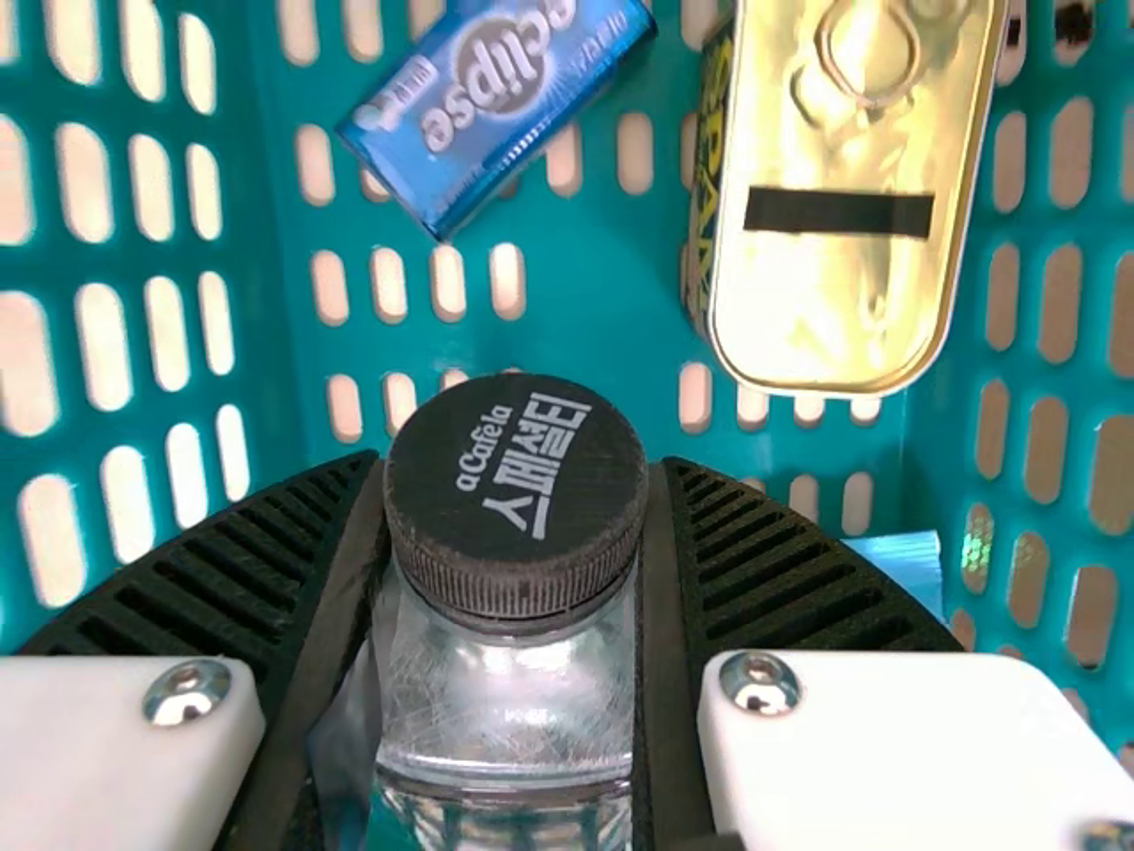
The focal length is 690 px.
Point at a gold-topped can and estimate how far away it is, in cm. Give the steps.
Location: (853, 220)
Endpoints: (695, 180), (970, 203)
Size in pixels = √((970 − 695)² + (203 − 180)²) = 276 px
Real size ≈ 6.1 cm
Distance from the camera = focal length × real size ÷ size in pixels = 690 × 6.1 ÷ 276 = 15.2 cm
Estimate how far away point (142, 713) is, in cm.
6.3
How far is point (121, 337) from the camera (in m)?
0.145
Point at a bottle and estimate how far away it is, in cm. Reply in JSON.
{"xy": [511, 683], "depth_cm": 10.0}
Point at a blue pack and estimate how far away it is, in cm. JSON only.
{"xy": [500, 101], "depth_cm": 16.9}
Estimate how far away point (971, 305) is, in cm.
18.4
